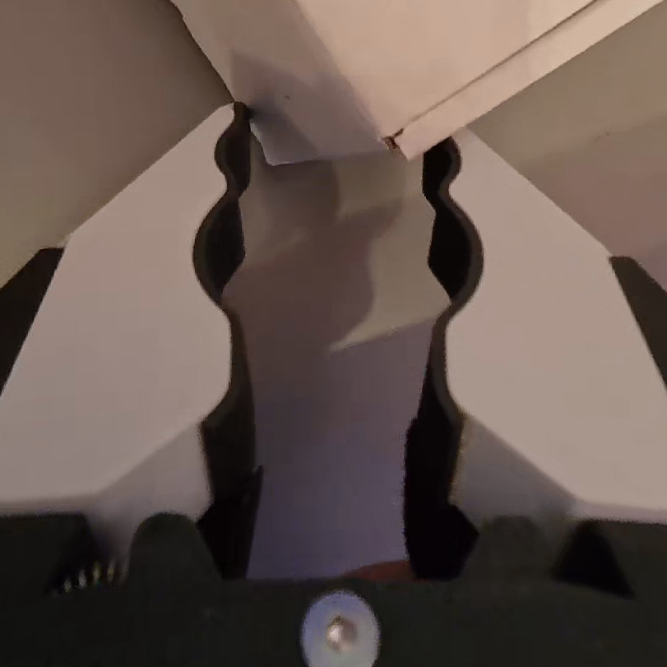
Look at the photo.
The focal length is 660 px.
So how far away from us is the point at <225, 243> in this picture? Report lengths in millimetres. about 103 millimetres
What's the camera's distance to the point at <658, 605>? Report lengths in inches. about 2.4 inches
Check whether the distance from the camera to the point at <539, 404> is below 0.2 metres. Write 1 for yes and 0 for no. 1
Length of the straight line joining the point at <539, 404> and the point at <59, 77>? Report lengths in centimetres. about 13.1 centimetres
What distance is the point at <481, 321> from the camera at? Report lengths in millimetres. about 84 millimetres
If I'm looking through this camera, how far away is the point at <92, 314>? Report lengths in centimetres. about 8.4 centimetres
